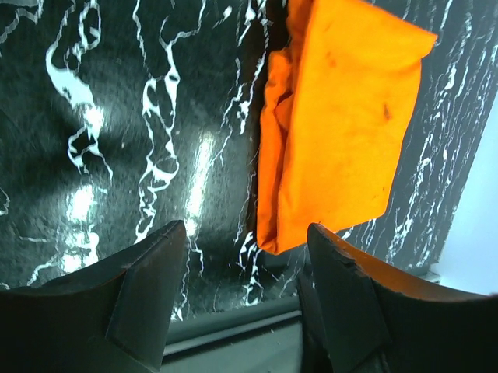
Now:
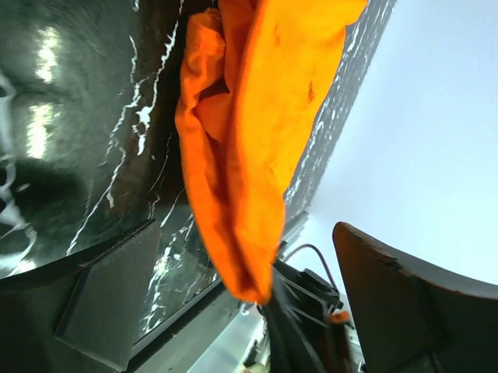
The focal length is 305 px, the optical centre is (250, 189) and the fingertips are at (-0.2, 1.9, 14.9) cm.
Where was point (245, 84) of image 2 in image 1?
[299, 86]
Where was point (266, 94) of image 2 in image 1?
[328, 102]
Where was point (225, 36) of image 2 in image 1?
[292, 62]
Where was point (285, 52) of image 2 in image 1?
[344, 73]
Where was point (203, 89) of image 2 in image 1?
[279, 96]
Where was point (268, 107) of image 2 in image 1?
[332, 113]
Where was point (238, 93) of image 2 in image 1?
[295, 93]
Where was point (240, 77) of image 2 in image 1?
[297, 83]
